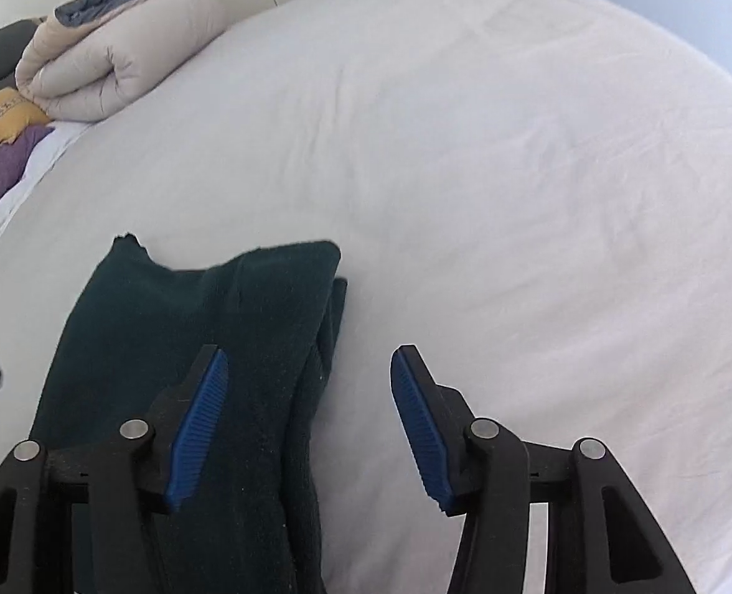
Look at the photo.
Query: Compare the depth of point (173, 473) and point (361, 367). Which is farther?
Result: point (361, 367)
Query: Compare the depth of point (70, 264) and point (493, 272). Which is farther?
Result: point (70, 264)
Query: Compare the depth of point (449, 412) and point (17, 79). Which is farther?
Result: point (17, 79)
Query: From the camera's point of view, is point (384, 72) more than 10 in away? True or false?
Result: true
